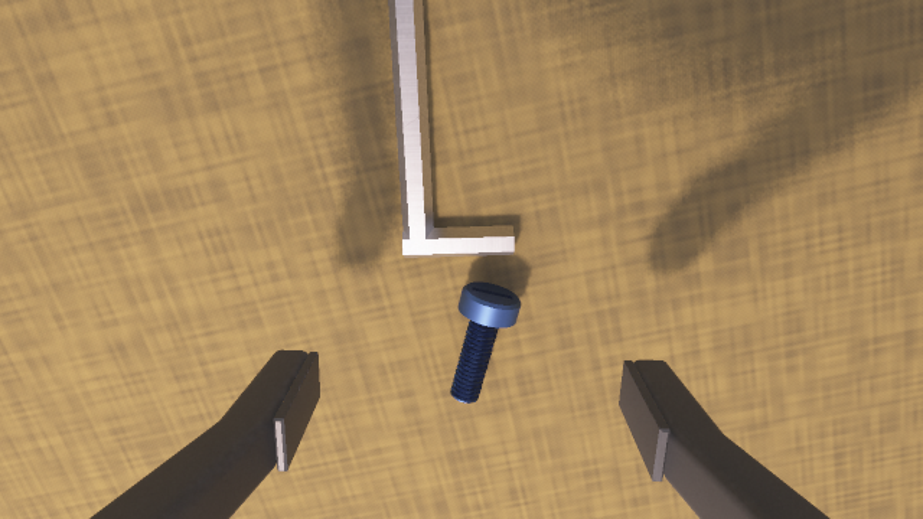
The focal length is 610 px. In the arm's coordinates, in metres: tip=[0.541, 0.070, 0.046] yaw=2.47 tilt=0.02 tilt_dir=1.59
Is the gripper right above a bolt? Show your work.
Bolt: pixel (480, 333)
Spot straight below the gripper: (468, 316)
Gap right in the picture ≈ 0.004 m
Gap up in the picture ≈ 0.000 m
Picture right, in the arm's axes = (cos(yaw), sin(yaw)) = (cos(2.47), sin(2.47)) = (-0.783, 0.622)
Picture up, in the arm's axes = (-sin(yaw), cos(yaw)) = (-0.622, -0.783)
Move = gap right × picture right + gap up × picture up = 0.004 × (-0.783, 0.622) + 0.000 × (-0.622, -0.783) = (-0.003, 0.002) m
Target = tip + move = (0.541, 0.070) + (-0.003, 0.002) = (0.538, 0.072) m
Length of the move = √((-0.003)² + 0.002²) = 0.004 m
Lined up (within 0.02 m)? 0.004 < 0.02, so yes
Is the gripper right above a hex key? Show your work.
Hex key: pixel (418, 152)
Spot straight below the gripper: (468, 316)
Gap right in the picture ≈ -0.012 m
Gap up in the picture ≈ 0.044 m
Picture right, in the arm's axes = (cos(yaw), sin(yaw)) = (cos(2.47), sin(2.47)) = (-0.783, 0.622)
Picture up, in the arm's axes = (-sin(yaw), cos(yaw)) = (-0.622, -0.783)
Move = gap right × picture right + gap up × picture up = -0.012 × (-0.783, 0.622) + 0.044 × (-0.622, -0.783) = (-0.018, -0.042) m
Target = tip + move = (0.541, 0.070) + (-0.018, -0.042) = (0.523, 0.028) m
Length of the move = √((-0.018)² + (-0.042)²) = 0.046 m
Lined up (within 0.02 m)? 0.046 ≥ 0.02, so no
